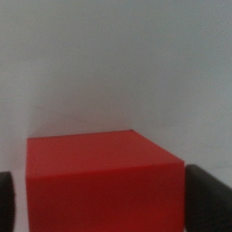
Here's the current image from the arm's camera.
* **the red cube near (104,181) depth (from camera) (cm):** 9.8
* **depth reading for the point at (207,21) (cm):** 15.5
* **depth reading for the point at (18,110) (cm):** 13.2
